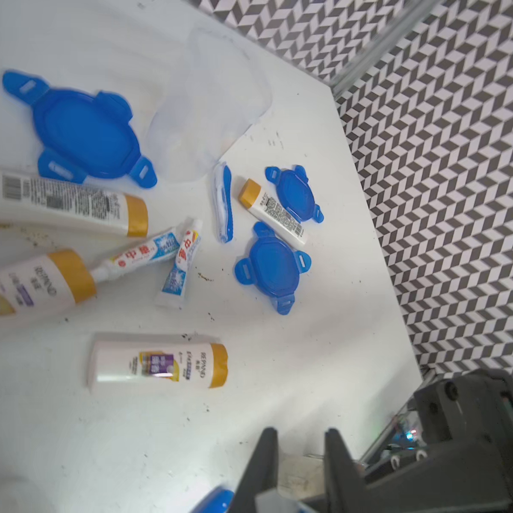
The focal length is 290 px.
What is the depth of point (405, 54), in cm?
65.8
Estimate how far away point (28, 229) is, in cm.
24.0
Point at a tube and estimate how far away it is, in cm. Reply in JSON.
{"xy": [172, 294], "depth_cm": 29.9}
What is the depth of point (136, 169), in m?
0.314
